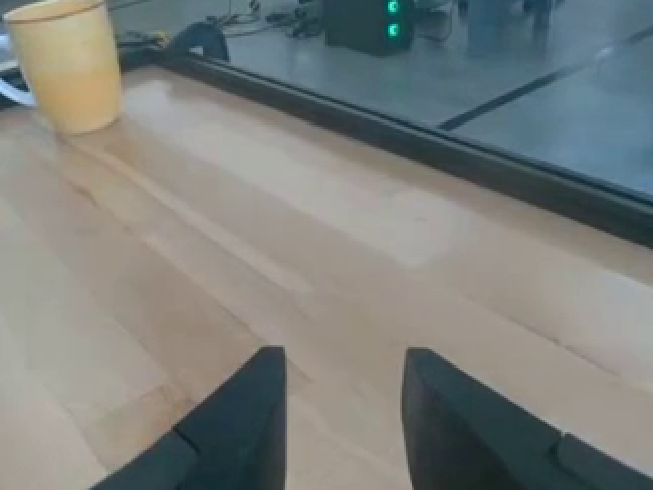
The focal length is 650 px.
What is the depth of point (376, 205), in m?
0.424
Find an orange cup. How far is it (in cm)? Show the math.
Location: (63, 61)
Endpoints: (38, 3), (61, 132)
Size in pixels = √((61 - 38)² + (132 - 3)²) = 131 px
Real size ≈ 11.3 cm
Depth = focal length · real size / size in pixels = 650 · 11.3 / 131 = 56.1 cm
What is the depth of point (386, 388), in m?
0.288
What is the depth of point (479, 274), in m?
0.351
